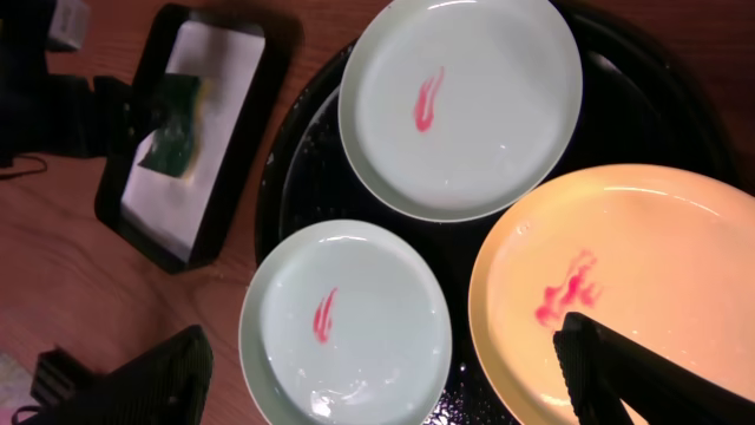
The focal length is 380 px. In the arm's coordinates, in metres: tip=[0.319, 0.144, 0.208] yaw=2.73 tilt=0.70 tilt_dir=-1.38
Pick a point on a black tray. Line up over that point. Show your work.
Black tray: at (649, 123)
Where the gripper would land: (494, 292)
Offset right in the picture ≈ 0.104 m
Offset up in the picture ≈ 0.113 m
Picture right, in the arm's axes = (cos(yaw), sin(yaw)) = (cos(2.73), sin(2.73)) = (-0.916, 0.400)
Picture up, in the arm's axes = (-sin(yaw), cos(yaw)) = (-0.400, -0.916)
Move = offset right · picture right + offset up · picture up = 0.104 · (-0.916, 0.400) + 0.113 · (-0.400, -0.916) = (-0.140, -0.062) m
Goal = tip + move = (0.319, 0.144) + (-0.140, -0.062) = (0.179, 0.082) m
Length of the move = √((-0.140)² + (-0.062)²) = 0.153 m
Lined up before the move (within 0.02 m)? 0.153 ≥ 0.02, so no
